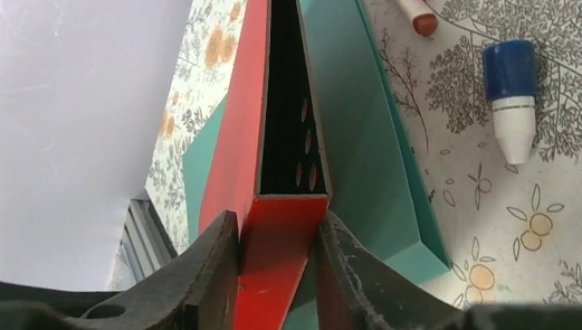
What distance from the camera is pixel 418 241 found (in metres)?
0.232

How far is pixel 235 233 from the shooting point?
0.129 meters

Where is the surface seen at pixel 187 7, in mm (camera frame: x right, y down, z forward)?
(-146, -221, 672)

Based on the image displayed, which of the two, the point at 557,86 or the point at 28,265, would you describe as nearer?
the point at 557,86

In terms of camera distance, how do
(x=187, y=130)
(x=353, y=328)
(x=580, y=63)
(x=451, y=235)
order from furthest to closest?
(x=187, y=130) → (x=451, y=235) → (x=580, y=63) → (x=353, y=328)

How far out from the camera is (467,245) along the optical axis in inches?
9.00

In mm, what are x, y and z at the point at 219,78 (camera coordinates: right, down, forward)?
(-76, -91, 509)

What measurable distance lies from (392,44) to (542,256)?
150mm

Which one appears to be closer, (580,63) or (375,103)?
(580,63)

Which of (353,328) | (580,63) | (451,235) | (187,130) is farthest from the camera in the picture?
(187,130)

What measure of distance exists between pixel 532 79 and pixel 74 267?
2.376ft

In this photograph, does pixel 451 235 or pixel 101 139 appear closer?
pixel 451 235

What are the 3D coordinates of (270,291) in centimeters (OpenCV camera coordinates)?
(-0.6, 4.0, 15.2)

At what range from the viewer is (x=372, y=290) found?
8.5cm

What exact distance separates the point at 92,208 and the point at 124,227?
5.9 cm

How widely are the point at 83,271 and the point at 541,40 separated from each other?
0.730 meters

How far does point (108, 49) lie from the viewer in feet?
2.117

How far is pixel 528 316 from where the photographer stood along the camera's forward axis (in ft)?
0.110

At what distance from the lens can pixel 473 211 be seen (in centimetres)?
22.9

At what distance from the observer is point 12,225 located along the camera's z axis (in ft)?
2.213

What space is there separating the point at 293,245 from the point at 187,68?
0.505 metres

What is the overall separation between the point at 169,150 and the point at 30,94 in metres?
0.199

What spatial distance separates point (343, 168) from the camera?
297mm
